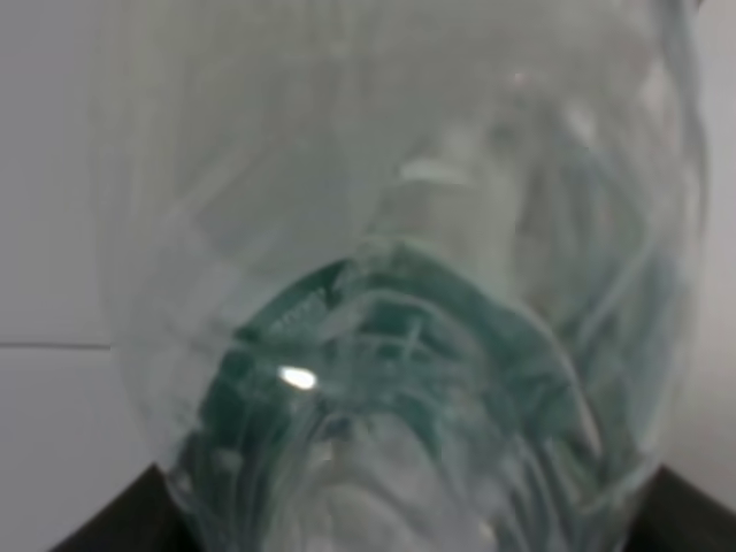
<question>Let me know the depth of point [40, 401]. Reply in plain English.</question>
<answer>From where the picture was taken, point [40, 401] is about 28.9 cm away.</answer>
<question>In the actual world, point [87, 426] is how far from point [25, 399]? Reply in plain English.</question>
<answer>The real-world distance between point [87, 426] and point [25, 399] is approximately 2.7 cm.</answer>
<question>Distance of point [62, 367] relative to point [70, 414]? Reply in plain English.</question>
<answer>Between point [70, 414] and point [62, 367], the distance is 2.1 cm.</answer>
